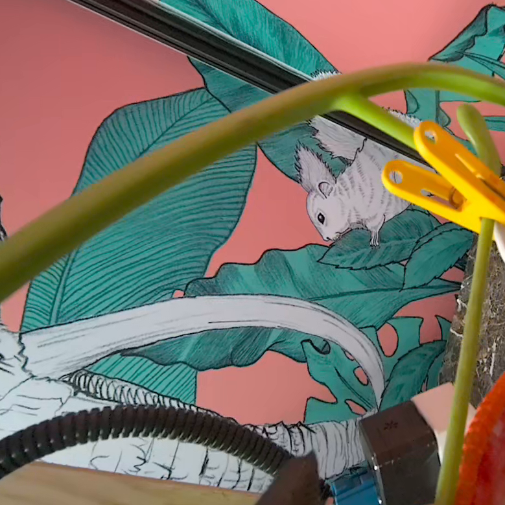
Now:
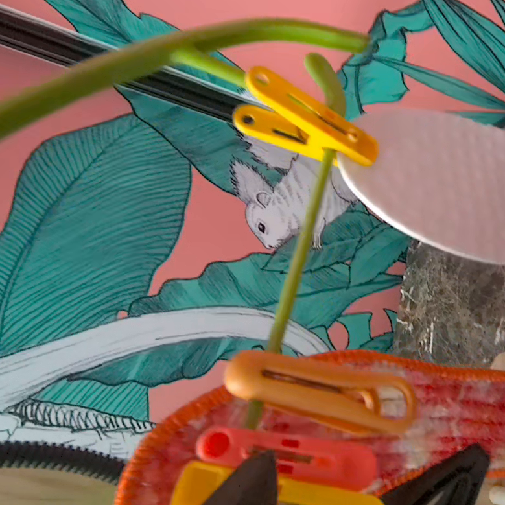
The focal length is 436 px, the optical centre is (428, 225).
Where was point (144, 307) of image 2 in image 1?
[200, 288]
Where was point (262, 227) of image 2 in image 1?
[321, 218]
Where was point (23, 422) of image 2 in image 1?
[75, 392]
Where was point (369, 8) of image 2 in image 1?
[476, 0]
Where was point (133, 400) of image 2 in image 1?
[182, 382]
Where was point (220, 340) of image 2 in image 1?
[271, 330]
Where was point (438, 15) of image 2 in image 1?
out of view
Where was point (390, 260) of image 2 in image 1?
[447, 265]
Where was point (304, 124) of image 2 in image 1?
moved
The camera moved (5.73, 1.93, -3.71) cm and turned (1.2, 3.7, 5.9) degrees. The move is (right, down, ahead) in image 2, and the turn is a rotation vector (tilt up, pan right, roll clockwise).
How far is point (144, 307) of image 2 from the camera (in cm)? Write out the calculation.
In image 1: (200, 288)
Lens distortion: small, but non-square pixels can throw off triangulation
Depth by eye ≈ 59.2 cm
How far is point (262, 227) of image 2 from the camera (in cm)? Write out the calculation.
In image 1: (321, 218)
Lens distortion: small
Without the rotation = (321, 218) rotated by (-1.2, -3.7, -5.9) degrees = (291, 240)
Disparity in x = 291 - 262 = 29 px
Pixels from centre = 291 - 428 = -137 px
Depth = (focal length · move right - pixels from centre · move ahead) / disparity = (436 · 5.73 - (-137) · (-3.71)) / 29 = (2498.28 - 508.27) / 29 = 1990.01 / 29 = 68.6 cm
